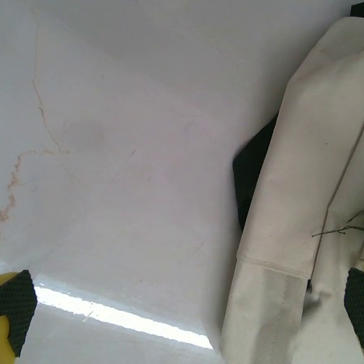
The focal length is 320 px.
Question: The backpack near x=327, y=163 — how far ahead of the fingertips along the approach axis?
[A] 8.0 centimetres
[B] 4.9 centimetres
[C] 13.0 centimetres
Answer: C

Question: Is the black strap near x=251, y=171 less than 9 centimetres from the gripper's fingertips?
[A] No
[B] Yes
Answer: A

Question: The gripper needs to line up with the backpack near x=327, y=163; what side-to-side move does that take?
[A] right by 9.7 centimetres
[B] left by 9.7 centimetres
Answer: A

